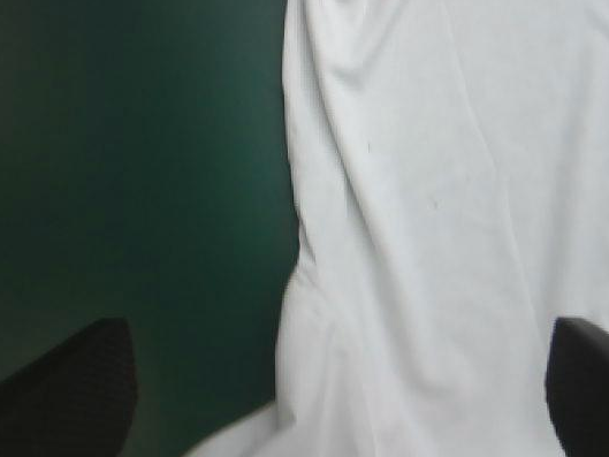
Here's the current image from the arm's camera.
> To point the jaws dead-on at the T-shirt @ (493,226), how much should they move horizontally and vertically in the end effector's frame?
right: 9.1 centimetres, down: 5.7 centimetres
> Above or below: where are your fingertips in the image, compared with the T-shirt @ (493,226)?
below
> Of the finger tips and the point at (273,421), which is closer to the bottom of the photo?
the point at (273,421)
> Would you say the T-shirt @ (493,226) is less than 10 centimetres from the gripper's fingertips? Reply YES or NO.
NO
